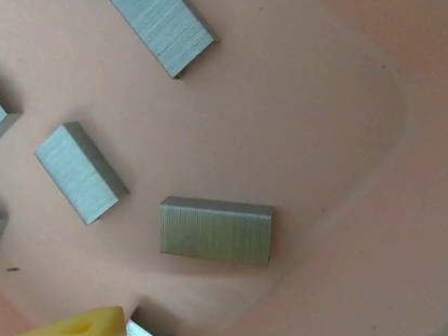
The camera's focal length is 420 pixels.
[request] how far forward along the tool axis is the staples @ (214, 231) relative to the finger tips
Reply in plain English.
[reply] Along where the gripper points, the separation between its tips and the staples @ (214, 231) is 0.006 m.
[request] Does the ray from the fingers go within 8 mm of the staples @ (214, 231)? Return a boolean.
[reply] False
